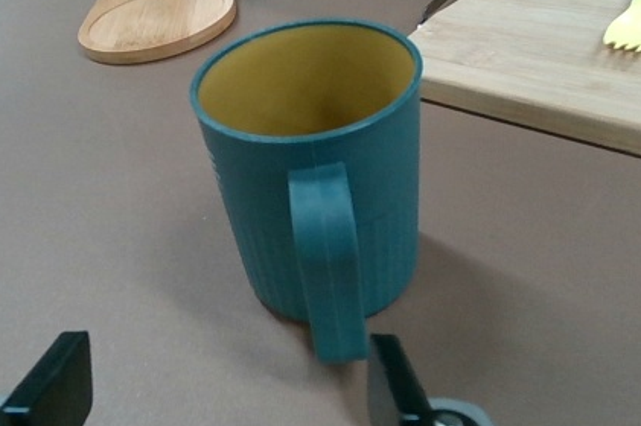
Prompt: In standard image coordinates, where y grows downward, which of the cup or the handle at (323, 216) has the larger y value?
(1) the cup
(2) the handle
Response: (2) the handle

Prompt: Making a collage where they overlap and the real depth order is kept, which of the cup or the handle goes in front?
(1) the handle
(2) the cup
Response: (1) the handle

